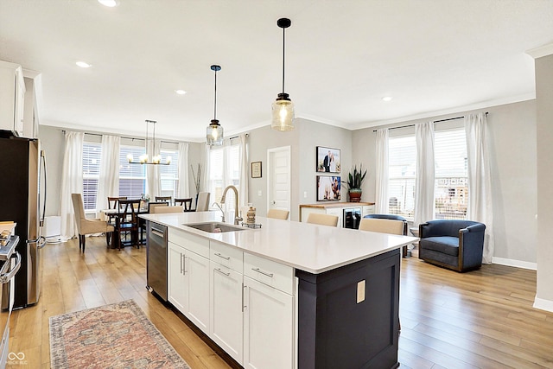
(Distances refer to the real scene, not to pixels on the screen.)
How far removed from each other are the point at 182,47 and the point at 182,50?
0.06 meters

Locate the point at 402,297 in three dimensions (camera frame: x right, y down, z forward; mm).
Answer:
(1461, 1315, 3271)

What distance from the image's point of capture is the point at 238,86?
411cm

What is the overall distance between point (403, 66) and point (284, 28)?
1685 millimetres

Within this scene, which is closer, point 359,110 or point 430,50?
point 430,50

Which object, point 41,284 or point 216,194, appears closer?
point 41,284

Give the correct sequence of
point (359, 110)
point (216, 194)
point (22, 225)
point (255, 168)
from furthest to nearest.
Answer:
point (216, 194)
point (255, 168)
point (359, 110)
point (22, 225)

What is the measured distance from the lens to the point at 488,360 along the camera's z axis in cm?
210

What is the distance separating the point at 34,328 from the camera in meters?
2.53

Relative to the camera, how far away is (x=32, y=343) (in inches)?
90.4

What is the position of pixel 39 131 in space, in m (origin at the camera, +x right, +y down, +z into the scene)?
(-5.37, -1.19, 6.38)

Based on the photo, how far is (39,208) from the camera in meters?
3.08

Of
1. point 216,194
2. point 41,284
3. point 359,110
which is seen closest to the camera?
point 41,284

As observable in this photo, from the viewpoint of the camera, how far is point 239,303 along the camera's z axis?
1867 millimetres

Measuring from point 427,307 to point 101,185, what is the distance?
7358 millimetres

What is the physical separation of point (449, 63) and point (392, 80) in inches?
28.1

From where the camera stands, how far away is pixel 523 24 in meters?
2.52

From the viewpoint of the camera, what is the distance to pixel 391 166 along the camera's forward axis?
20.1 ft

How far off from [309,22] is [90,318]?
3.45 meters

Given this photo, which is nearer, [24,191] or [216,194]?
[24,191]

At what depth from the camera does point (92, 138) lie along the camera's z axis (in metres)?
7.04

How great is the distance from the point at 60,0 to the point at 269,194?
468 cm

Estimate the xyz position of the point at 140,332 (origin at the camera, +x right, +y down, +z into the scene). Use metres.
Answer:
(-1.20, 1.30, 2.48)
